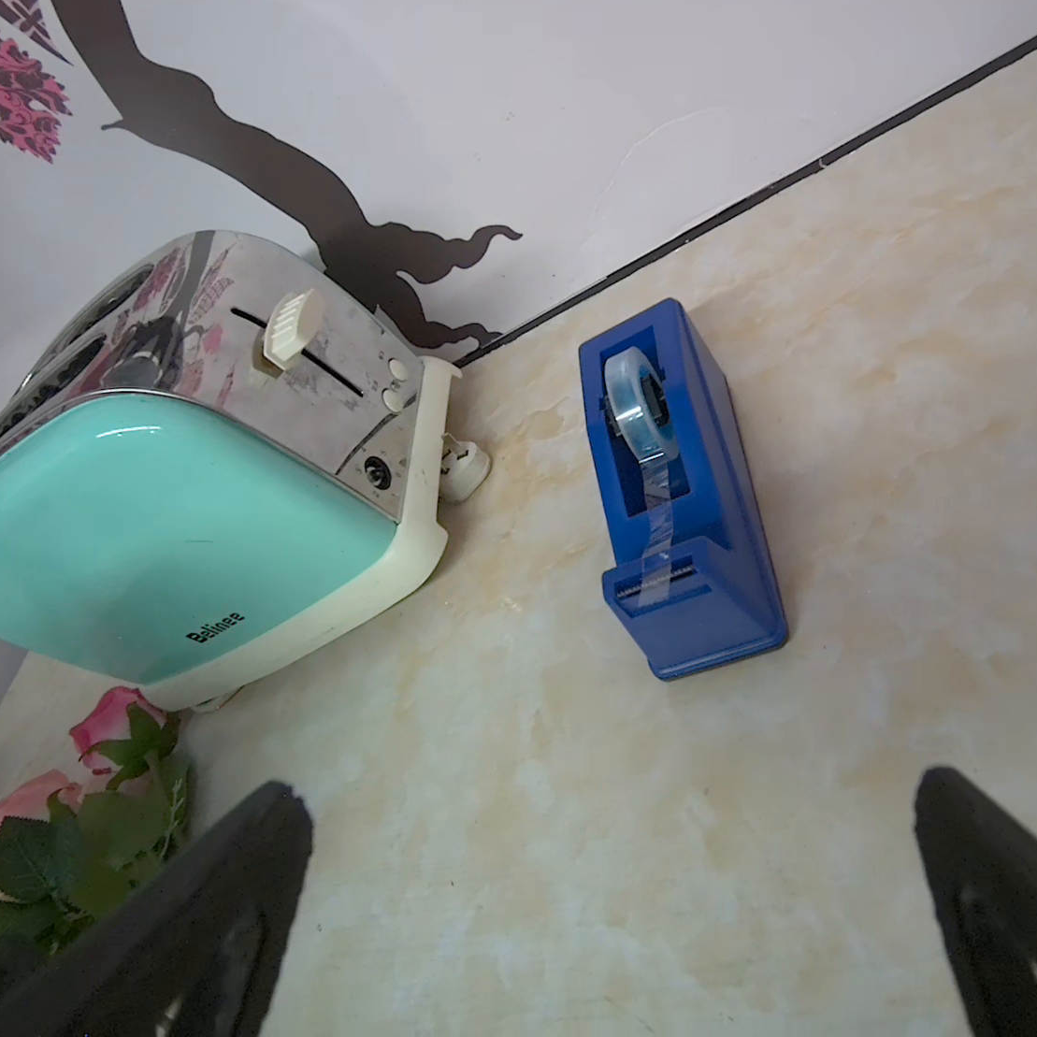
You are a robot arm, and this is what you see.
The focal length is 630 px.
What's the grasp width for the blue dispenser at (691, 590) (cm)? Answer: 6.8 centimetres
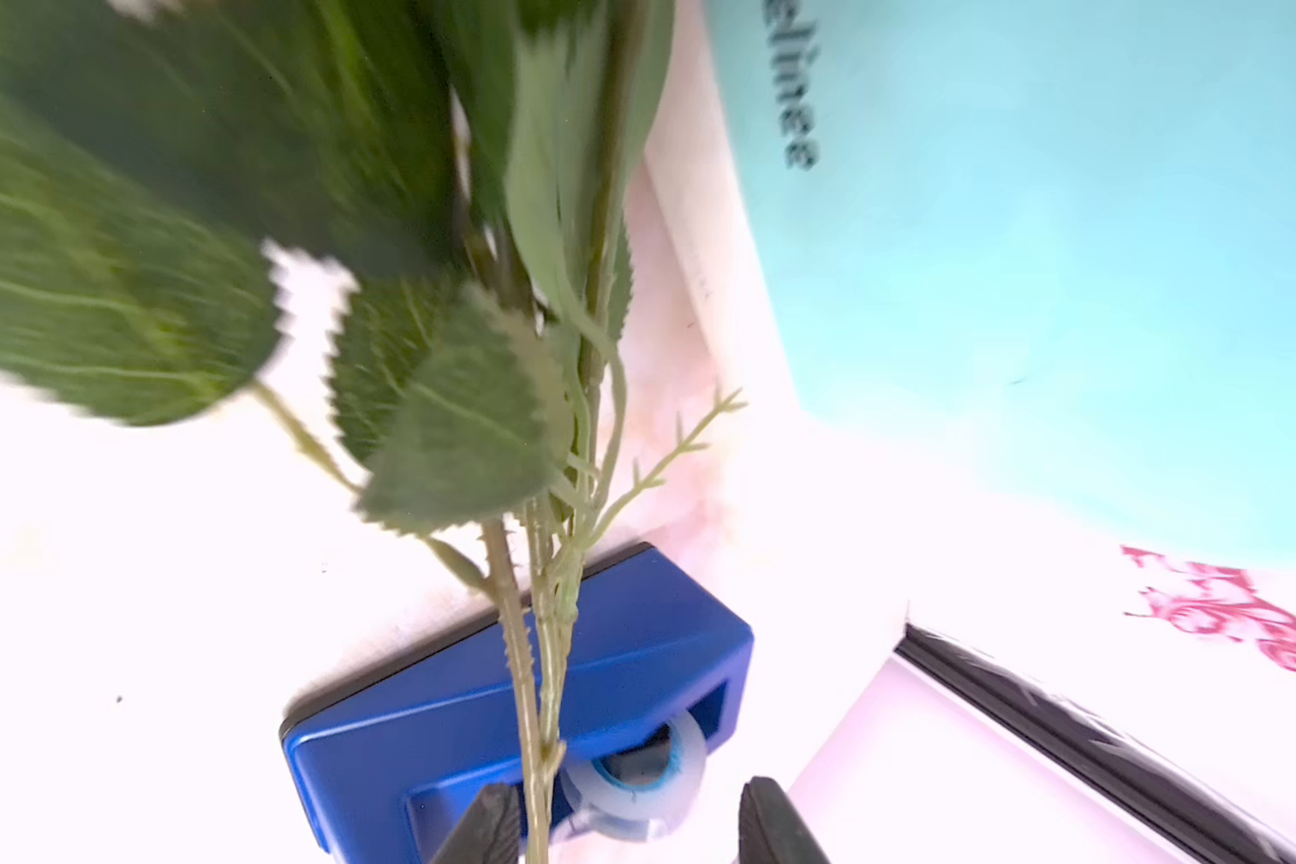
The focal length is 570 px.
What's the grasp width for the tape roll at (630, 794) (cm)? Answer: 3.0 centimetres
